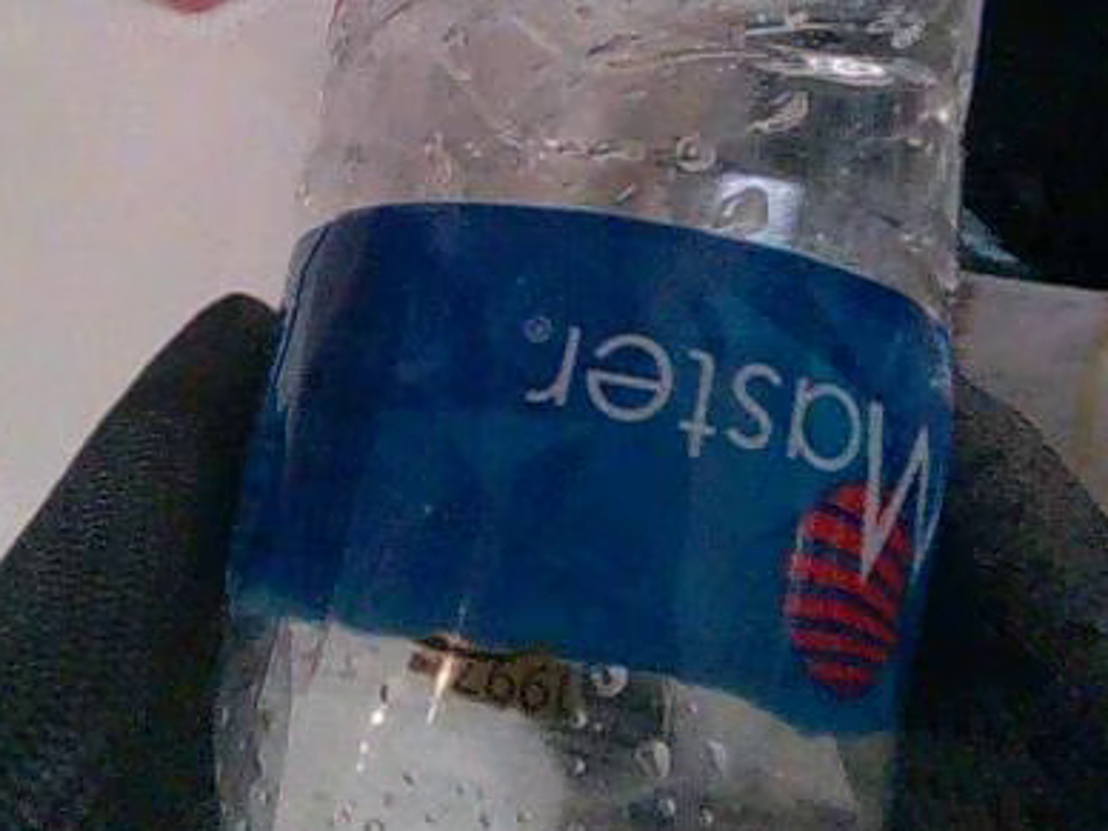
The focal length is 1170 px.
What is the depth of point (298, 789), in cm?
6.9
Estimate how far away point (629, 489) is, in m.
0.06
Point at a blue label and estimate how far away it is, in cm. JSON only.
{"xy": [592, 438], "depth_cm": 6.4}
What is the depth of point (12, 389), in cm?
67.2
